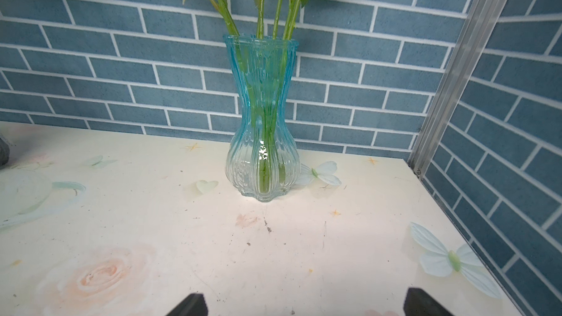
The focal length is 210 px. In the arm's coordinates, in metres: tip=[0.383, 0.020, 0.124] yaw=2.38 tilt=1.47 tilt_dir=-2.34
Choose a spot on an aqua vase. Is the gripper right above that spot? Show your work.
Aqua vase: at (263, 169)
Going straight down, the gripper lands: below the image
Error right in the image ≈ -0.050 m
Error up in the image ≈ 0.196 m
Image right, in the arm's axes = (cos(yaw), sin(yaw)) = (cos(2.38), sin(2.38)) = (-0.724, 0.690)
Image up, in the arm's axes = (-sin(yaw), cos(yaw)) = (-0.690, -0.724)
Move = error right · image right + error up · image up = -0.050 · (-0.724, 0.690) + 0.196 · (-0.690, -0.724) = (-0.099, -0.176) m
Goal = tip + move = (0.383, 0.020) + (-0.099, -0.176) = (0.284, -0.156) m
Length of the move = √((-0.099)² + (-0.176)²) = 0.202 m
Lined up (within 0.02 m)? 0.202 ≥ 0.02, so no
